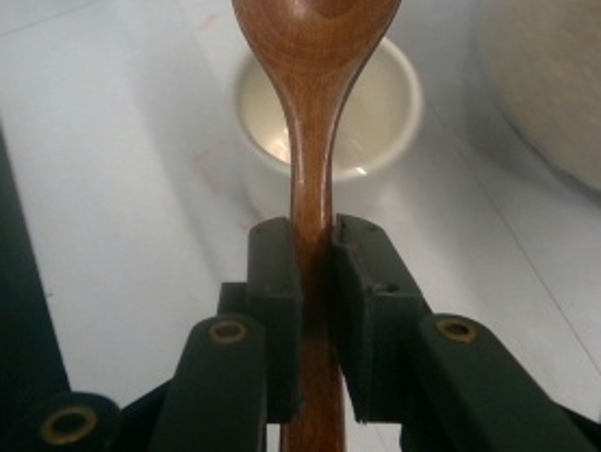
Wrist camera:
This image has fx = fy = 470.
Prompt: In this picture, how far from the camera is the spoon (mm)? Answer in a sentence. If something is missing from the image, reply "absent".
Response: The range from the camera to the spoon is 94 mm.

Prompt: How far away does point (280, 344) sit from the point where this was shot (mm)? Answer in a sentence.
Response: Point (280, 344) lies at roughly 72 mm from the camera.

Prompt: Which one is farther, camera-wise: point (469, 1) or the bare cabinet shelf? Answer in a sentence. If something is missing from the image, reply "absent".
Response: absent

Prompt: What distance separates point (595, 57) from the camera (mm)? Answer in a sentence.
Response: The estimated depth of point (595, 57) from the camera is 156 mm.

